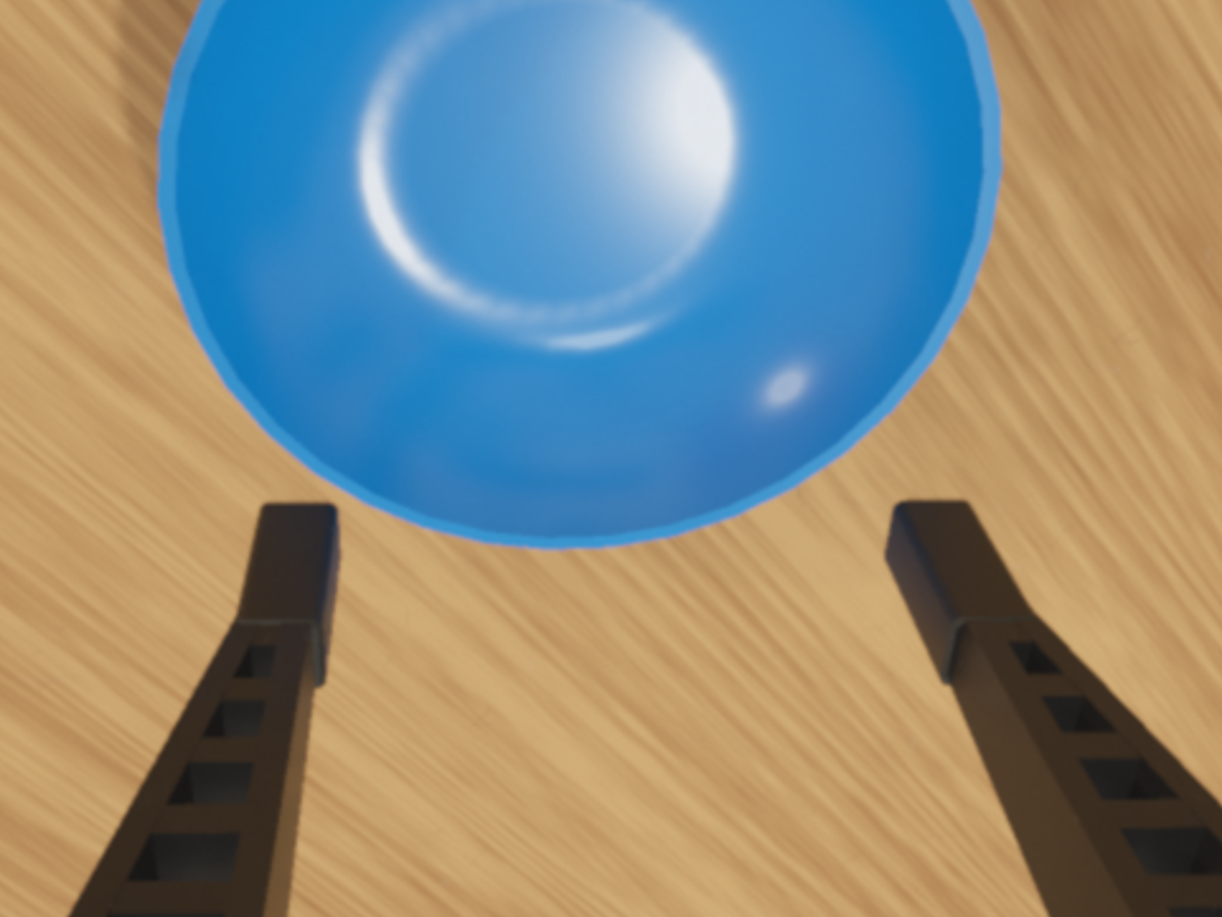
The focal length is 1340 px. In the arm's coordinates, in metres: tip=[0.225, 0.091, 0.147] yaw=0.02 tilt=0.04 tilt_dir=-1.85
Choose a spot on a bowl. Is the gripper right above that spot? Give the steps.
Bowl: at (580, 161)
Spot straight below the gripper: (562, 179)
Offset right in the image ≈ 0.004 m
Offset up in the image ≈ 0.004 m
Image right, in the arm's axes = (cos(yaw), sin(yaw)) = (cos(0.02), sin(0.02)) = (1.000, 0.020)
Image up, in the arm's axes = (-sin(yaw), cos(yaw)) = (-0.020, 1.000)
Move = offset right × image right + offset up × image up = 0.004 × (1.000, 0.020) + 0.004 × (-0.020, 1.000) = (0.004, 0.004) m
New position = tip + move = (0.225, 0.091) + (0.004, 0.004) = (0.229, 0.095) m
Length of the move = √(0.004² + 0.004²) = 0.006 m
Lined up (within 0.02 m)? 0.006 < 0.02, so yes
